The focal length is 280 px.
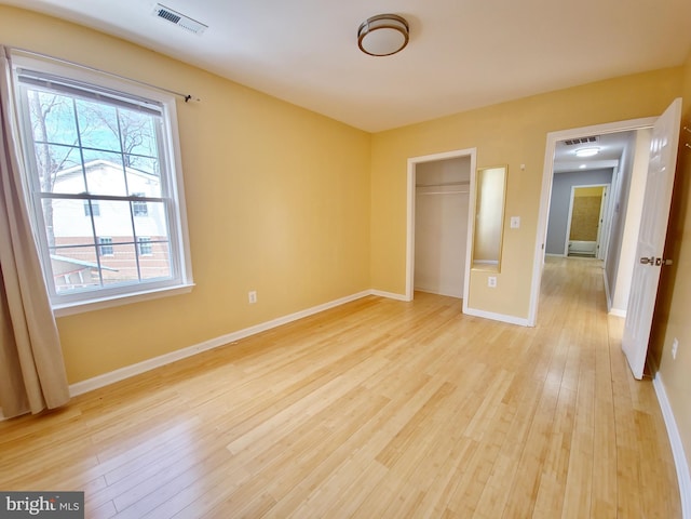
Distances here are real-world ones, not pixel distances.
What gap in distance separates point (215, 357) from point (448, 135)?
371 cm

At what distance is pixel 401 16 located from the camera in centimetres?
179

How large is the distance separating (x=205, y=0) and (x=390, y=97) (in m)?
1.91

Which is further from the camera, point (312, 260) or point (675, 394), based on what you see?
point (312, 260)

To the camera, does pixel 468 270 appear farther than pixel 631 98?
Yes

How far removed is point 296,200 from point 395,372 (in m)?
2.20

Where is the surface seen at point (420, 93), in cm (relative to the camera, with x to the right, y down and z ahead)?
(79, -175, 291)

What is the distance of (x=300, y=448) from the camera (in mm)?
1560

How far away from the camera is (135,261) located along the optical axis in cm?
227

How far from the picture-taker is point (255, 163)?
290 cm

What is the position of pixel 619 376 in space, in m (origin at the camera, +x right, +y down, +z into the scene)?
(2.22, 0.95, 2.24)

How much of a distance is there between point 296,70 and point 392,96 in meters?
1.08

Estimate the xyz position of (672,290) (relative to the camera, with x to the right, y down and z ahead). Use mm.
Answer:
(2492, 235, 2109)

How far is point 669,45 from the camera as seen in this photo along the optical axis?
2.06 m

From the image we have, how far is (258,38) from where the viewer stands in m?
2.02

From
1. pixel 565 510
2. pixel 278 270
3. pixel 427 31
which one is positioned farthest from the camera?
pixel 278 270

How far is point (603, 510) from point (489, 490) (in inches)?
17.9

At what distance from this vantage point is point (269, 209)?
3.08 m

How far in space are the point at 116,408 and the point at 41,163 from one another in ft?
5.61

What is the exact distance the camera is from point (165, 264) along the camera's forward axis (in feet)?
8.01

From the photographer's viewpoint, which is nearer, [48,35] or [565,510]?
[565,510]

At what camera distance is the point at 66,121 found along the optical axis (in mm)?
1902

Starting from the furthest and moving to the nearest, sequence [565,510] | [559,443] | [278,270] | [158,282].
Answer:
[278,270] → [158,282] → [559,443] → [565,510]
